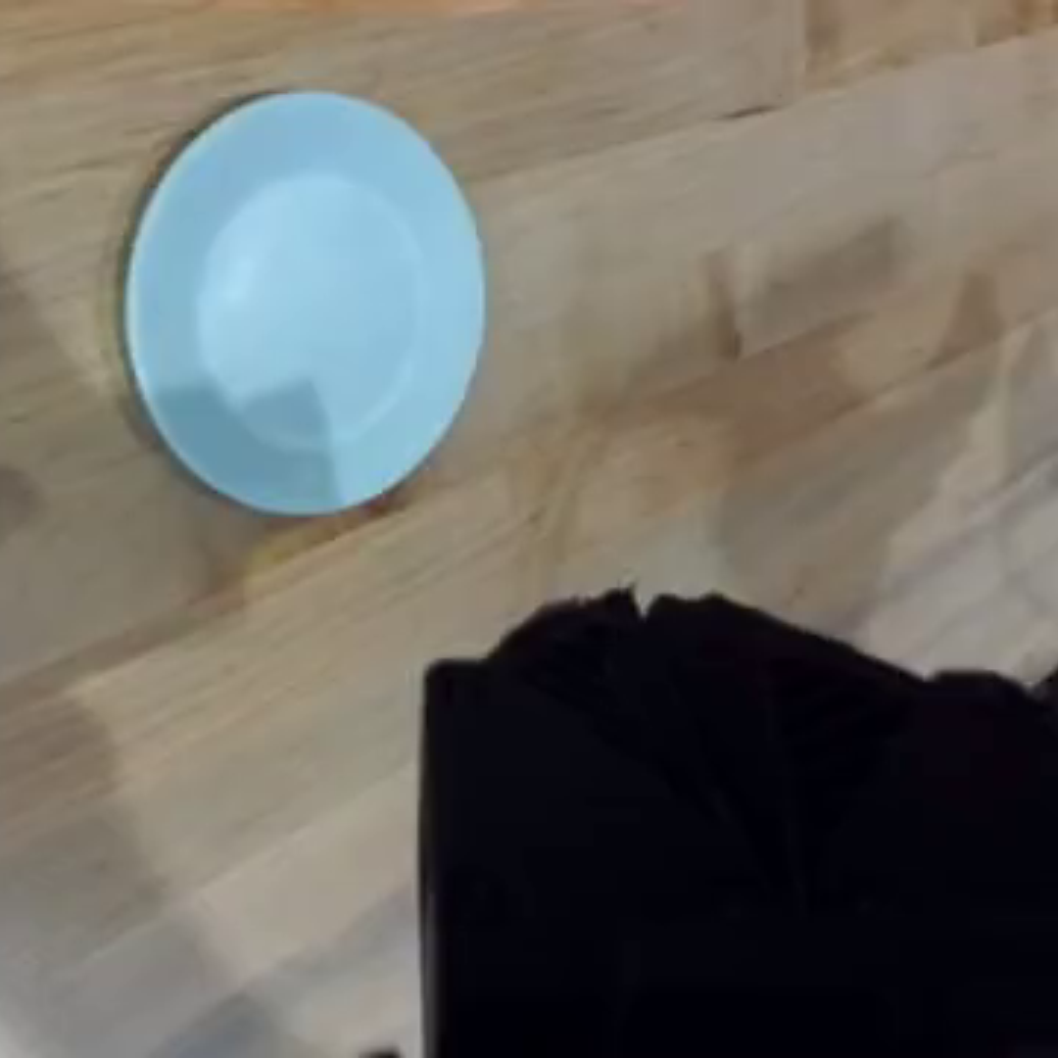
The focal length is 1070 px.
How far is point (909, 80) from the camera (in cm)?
43.9
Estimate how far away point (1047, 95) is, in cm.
50.3
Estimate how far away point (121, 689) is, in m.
0.300
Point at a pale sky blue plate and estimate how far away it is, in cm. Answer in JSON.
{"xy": [304, 283], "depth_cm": 29.8}
